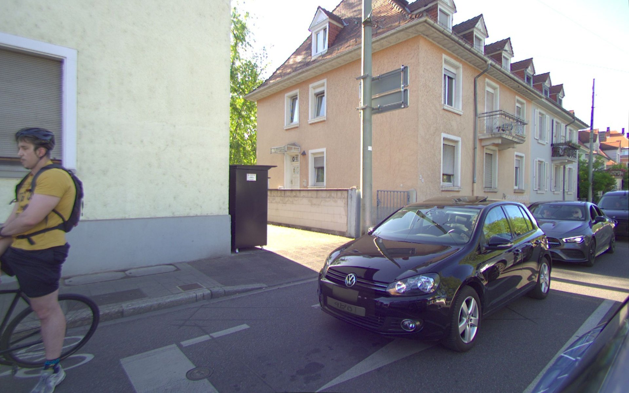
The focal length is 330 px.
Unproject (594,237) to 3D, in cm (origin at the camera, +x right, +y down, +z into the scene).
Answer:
(612, 92, 701)

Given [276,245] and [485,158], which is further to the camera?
[485,158]

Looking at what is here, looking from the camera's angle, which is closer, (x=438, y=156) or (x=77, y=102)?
(x=77, y=102)

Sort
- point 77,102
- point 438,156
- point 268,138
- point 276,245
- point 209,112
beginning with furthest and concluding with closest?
1. point 268,138
2. point 438,156
3. point 276,245
4. point 209,112
5. point 77,102

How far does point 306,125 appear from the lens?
675 inches

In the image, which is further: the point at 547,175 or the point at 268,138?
the point at 547,175

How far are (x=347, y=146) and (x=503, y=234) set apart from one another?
36.4 feet

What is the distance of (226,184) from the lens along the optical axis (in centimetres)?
719

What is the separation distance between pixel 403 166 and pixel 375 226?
27.9 ft

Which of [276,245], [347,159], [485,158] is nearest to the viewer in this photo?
[276,245]

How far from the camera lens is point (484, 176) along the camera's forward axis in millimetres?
15772

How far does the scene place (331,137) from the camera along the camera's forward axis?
618 inches

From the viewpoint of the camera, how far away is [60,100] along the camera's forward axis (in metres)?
5.41

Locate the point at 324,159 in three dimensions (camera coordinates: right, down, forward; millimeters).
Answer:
(714, -1602, 16049)

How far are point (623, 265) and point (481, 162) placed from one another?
9053 mm

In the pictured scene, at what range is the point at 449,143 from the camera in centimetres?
1392

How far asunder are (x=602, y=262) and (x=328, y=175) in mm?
10515

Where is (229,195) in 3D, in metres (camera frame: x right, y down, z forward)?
(-1.80, 0.06, 7.21)

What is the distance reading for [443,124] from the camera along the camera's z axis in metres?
13.2

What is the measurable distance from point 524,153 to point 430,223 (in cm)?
1803

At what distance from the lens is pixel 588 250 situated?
703 cm

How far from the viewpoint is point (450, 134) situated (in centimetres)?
1357

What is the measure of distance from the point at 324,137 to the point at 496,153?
9.08 meters
